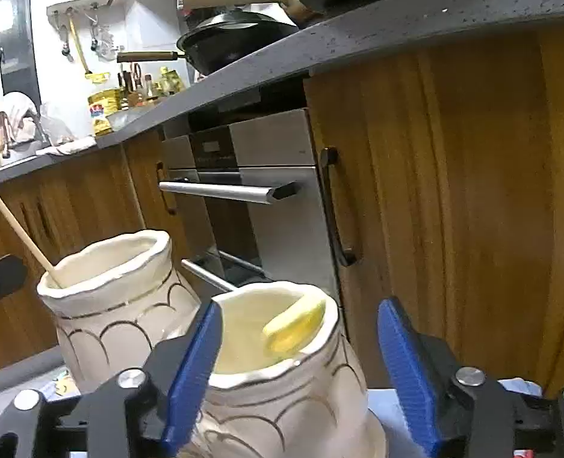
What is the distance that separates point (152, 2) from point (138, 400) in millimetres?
1908

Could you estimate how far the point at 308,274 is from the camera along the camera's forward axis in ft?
1.85

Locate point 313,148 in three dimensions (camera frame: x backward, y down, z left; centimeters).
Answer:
(-45.3, -10.1, -3.9)

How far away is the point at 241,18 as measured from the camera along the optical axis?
89.5 centimetres

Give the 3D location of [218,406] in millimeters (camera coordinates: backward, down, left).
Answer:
(-132, 70, 25)

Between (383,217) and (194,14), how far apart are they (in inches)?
57.27

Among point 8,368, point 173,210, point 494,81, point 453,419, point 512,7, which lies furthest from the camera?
point 8,368

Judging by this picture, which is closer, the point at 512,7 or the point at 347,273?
the point at 512,7

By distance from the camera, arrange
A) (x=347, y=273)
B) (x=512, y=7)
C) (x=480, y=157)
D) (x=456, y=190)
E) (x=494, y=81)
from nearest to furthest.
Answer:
(x=512, y=7) → (x=494, y=81) → (x=480, y=157) → (x=456, y=190) → (x=347, y=273)

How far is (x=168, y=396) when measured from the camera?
75 mm

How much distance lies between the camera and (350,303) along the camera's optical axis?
0.50 meters

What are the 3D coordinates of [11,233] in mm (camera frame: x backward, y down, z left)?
(-1054, 24, 954)

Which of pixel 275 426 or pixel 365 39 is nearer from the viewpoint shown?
pixel 275 426

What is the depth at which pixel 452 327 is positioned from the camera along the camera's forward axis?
0.37 metres

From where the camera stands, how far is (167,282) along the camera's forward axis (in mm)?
183

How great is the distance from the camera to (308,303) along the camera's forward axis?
163 millimetres

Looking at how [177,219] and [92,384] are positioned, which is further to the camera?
[177,219]

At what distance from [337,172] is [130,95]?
4.703 ft

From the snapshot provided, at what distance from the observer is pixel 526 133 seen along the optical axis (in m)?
0.24

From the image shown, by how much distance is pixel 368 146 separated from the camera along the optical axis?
38.1 cm

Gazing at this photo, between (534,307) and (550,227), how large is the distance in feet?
0.27

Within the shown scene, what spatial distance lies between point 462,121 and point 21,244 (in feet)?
4.44

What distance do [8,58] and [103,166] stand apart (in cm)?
104.7
